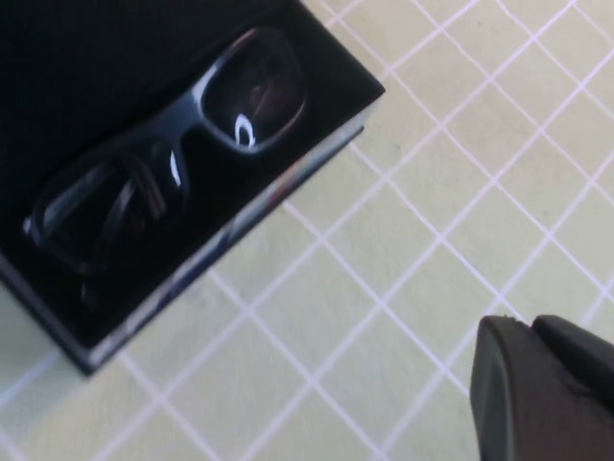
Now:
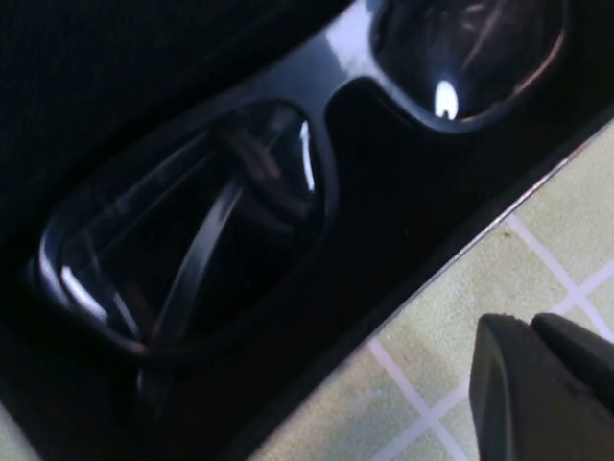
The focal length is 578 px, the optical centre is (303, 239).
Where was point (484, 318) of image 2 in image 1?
on the gripper
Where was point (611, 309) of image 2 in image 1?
[344, 244]
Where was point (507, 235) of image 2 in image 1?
[283, 212]
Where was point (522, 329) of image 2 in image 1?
on the gripper
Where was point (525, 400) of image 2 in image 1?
on the gripper
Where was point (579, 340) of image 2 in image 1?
on the gripper
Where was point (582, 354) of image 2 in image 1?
on the gripper
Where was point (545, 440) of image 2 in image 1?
on the gripper
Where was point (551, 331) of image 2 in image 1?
on the gripper
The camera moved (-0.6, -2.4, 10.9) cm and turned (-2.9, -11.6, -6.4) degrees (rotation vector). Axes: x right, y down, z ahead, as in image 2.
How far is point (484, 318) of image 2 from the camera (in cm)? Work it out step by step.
Match in image 1: it moves with the camera, so can't triangulate
Depth by eye ≈ 11.3 cm
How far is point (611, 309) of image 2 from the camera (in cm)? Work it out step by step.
Match in image 1: (344, 244)
Lens distortion: small
Without the rotation = (344, 244) rotated by (2.9, 11.6, 6.4) degrees = (466, 226)
Shift in x = 466 - 611 = -145 px
Pixels from centre = 466 - 303 = 163 px
Depth = (focal length × move right - pixels from centre × move ahead) / shift = (578 × (-0.6) - 163 × 10.9) / (-145) = (-346.8 - 1776.7) / (-145) = -2123.5 / (-145) = 14.6 cm
